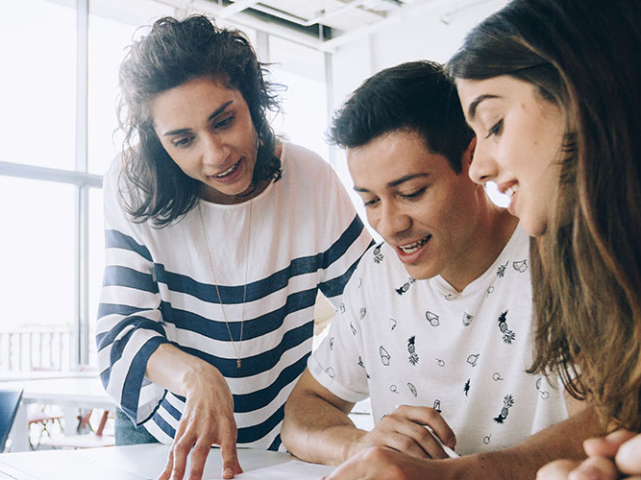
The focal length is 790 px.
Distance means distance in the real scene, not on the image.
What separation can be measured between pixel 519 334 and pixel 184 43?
0.75 meters

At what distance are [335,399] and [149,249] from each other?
45 cm

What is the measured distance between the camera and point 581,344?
0.89 meters

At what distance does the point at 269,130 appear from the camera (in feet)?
5.14

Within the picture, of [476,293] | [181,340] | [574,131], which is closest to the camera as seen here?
[574,131]

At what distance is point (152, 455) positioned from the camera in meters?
1.28

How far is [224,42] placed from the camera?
144 centimetres

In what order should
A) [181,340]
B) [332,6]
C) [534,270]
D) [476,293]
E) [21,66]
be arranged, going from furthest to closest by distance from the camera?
1. [332,6]
2. [21,66]
3. [181,340]
4. [476,293]
5. [534,270]

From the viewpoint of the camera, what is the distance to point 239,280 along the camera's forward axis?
152 cm

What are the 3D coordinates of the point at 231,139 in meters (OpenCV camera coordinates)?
(-0.16, -0.18, 1.42)

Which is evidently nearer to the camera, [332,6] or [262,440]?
[262,440]

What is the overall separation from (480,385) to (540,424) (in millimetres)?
109

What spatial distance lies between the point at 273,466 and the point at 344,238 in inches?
20.3

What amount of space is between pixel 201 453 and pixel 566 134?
0.60 metres

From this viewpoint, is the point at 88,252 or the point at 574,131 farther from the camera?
the point at 88,252

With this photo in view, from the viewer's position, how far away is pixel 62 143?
5754 mm

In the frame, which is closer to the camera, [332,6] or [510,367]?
[510,367]

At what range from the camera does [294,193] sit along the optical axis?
1.58m

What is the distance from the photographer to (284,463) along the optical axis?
1224 millimetres

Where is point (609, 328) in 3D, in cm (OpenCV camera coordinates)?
(29, 9, 80)

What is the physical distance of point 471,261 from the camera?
4.39ft

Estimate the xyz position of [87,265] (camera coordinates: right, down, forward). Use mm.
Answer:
(-1719, 188, 5745)

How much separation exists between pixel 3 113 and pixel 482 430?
5.01m
